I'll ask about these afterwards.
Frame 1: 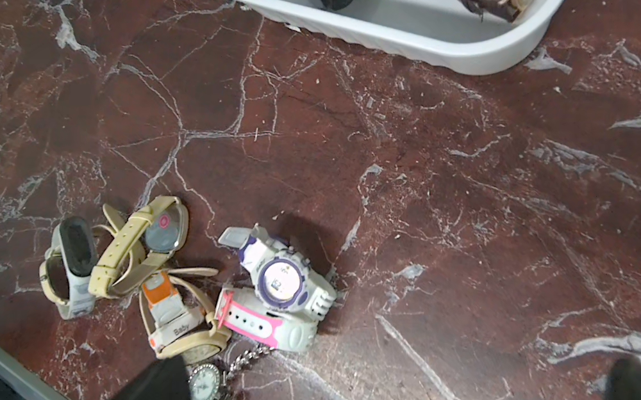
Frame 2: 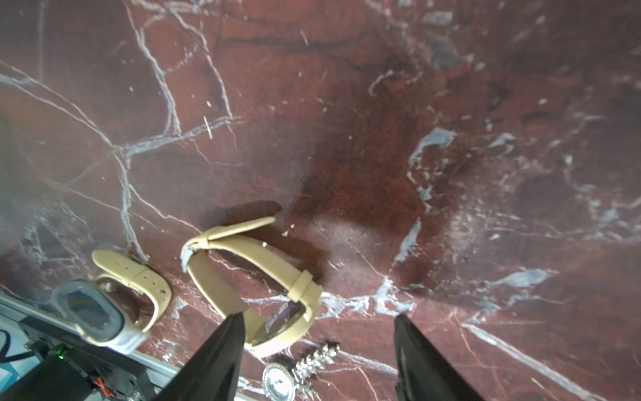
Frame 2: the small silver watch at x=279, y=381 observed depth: 15.5 centimeters
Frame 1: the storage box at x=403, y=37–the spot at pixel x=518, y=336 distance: 16.2 centimeters
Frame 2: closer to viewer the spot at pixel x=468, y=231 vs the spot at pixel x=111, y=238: The spot at pixel x=468, y=231
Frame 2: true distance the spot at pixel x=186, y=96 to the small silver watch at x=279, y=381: 17.3 centimeters
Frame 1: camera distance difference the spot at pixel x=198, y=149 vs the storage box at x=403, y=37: 14.1 centimeters
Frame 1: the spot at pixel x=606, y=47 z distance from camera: 21.9 centimeters
